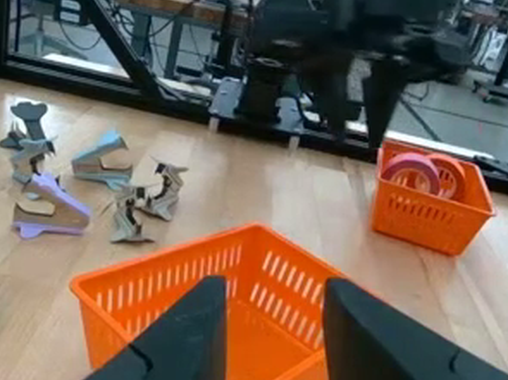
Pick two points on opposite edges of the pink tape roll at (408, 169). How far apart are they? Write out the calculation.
True size: about 5.9 cm
Edge pixels: (387, 162), (440, 179)
Size in pixels = sqrt((440 - 387)^2 + (179 - 162)^2) = 56 px
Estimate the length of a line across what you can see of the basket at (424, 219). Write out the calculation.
True size: about 10.4 cm
Edge pixels: (378, 184), (490, 218)
Size in pixels = sqrt((490 - 378)^2 + (218 - 184)^2) = 117 px
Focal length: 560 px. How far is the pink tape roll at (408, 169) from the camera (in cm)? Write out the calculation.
Distance from the camera = focal length * true size / size in pixels = 560 * 5.9 / 56 = 59.0 cm
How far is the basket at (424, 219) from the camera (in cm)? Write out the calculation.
Distance from the camera = focal length * true size / size in pixels = 560 * 10.4 / 117 = 49.8 cm
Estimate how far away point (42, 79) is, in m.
0.73
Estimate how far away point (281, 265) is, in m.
0.38
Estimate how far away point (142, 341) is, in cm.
7.6
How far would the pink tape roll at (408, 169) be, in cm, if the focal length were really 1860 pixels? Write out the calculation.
Distance from the camera = focal length * true size / size in pixels = 1860 * 5.9 / 56 = 196.0 cm
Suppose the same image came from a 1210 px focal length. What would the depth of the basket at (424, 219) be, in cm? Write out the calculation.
Distance from the camera = focal length * true size / size in pixels = 1210 * 10.4 / 117 = 107.6 cm
